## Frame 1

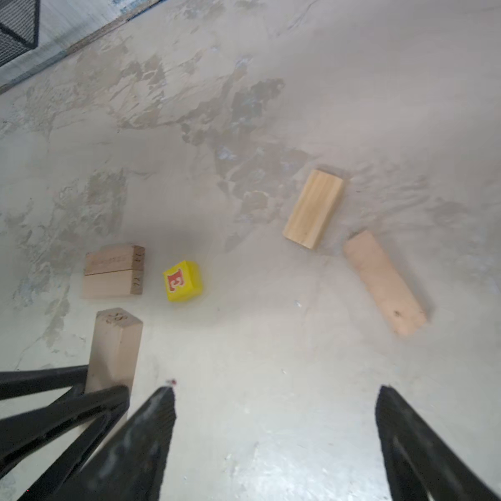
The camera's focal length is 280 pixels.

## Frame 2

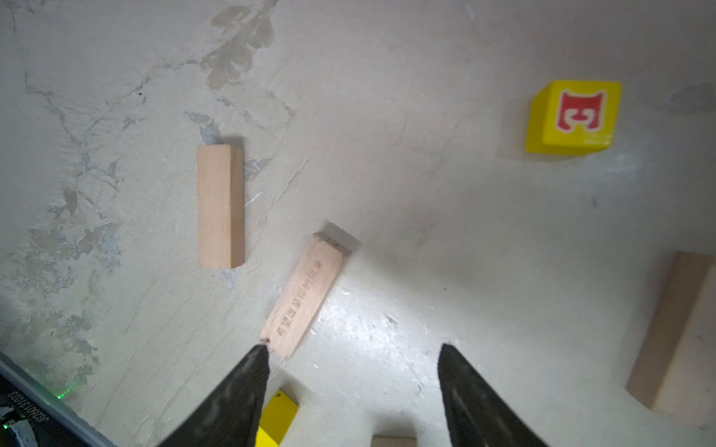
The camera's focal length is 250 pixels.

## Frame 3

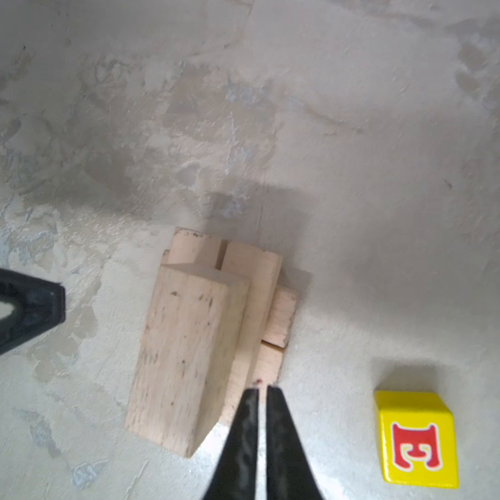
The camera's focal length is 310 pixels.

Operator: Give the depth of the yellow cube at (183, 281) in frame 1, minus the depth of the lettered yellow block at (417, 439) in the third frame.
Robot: 137 mm.
